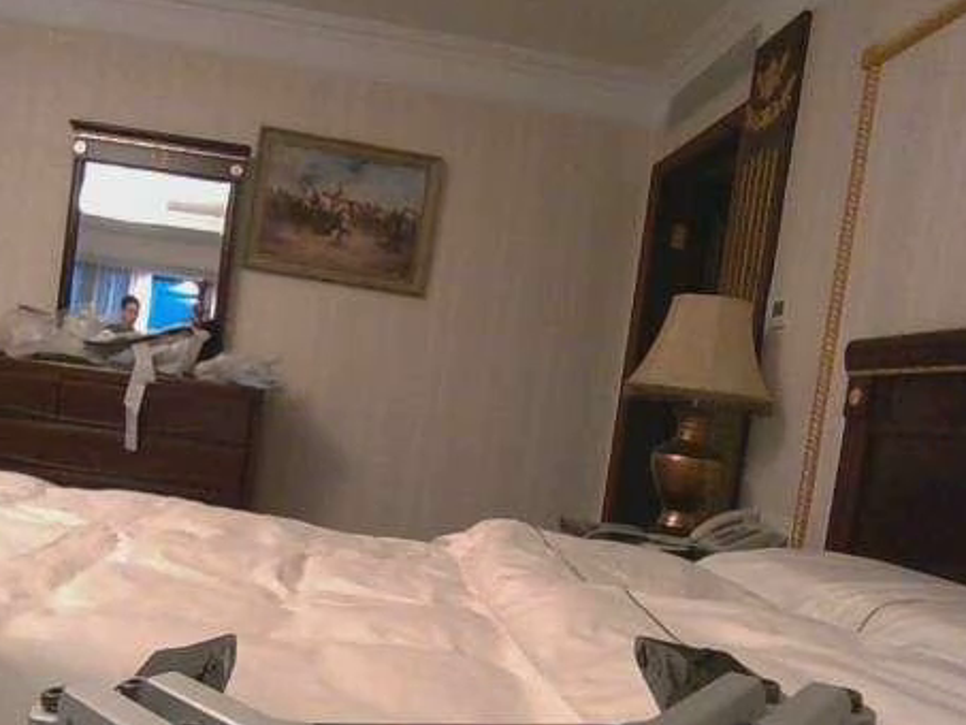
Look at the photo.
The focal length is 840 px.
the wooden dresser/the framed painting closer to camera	wooden dresser
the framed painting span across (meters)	0.8
